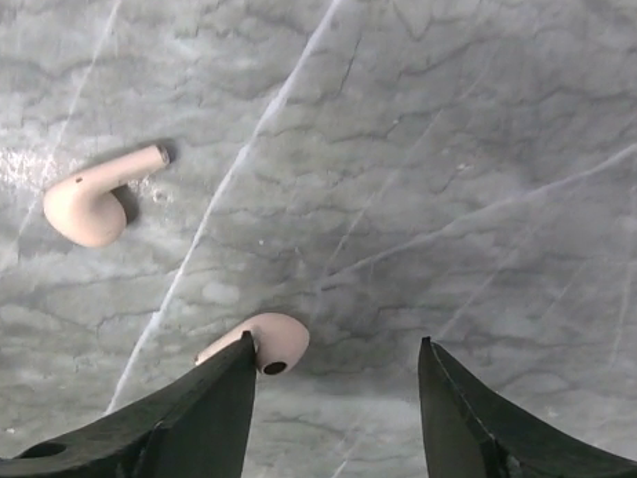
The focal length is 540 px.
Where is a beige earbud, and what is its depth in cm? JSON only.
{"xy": [82, 208], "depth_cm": 12.4}
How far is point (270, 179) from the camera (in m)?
0.138
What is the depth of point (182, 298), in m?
0.151
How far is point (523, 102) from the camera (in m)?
0.134
